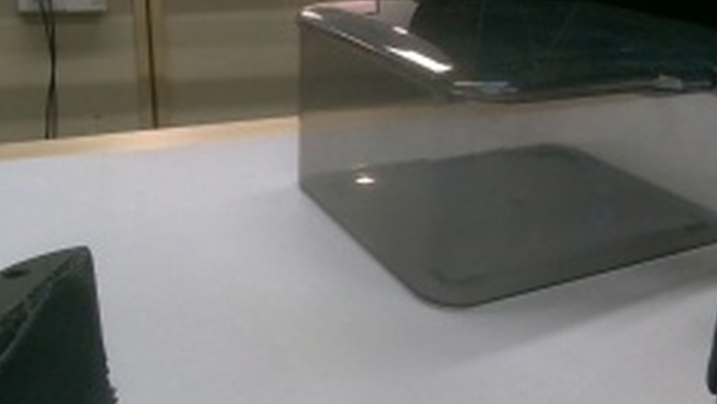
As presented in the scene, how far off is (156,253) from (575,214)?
7.79 inches

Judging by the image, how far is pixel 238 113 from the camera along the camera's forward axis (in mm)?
1675

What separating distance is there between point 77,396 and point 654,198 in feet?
0.983

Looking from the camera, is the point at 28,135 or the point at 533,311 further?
the point at 28,135

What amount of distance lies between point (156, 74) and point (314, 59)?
126.3 cm

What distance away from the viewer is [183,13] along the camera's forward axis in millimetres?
1506

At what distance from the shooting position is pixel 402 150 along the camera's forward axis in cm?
28.8

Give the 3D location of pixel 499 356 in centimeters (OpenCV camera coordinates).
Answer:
(5.6, 6.2, 26.3)

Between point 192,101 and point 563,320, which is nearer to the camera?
point 563,320

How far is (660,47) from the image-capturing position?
326 millimetres

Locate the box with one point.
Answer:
(545, 141)

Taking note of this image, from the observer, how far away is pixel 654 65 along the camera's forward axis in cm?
29.2

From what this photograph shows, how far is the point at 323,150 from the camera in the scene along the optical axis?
0.359 meters

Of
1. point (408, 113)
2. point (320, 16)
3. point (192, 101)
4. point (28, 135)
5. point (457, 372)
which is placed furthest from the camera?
point (192, 101)

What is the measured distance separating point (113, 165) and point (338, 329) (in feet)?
0.693

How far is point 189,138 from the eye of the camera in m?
0.530

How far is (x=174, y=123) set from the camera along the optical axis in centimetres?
159.6

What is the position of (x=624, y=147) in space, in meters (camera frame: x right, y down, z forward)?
(0.117, -0.024, 0.296)
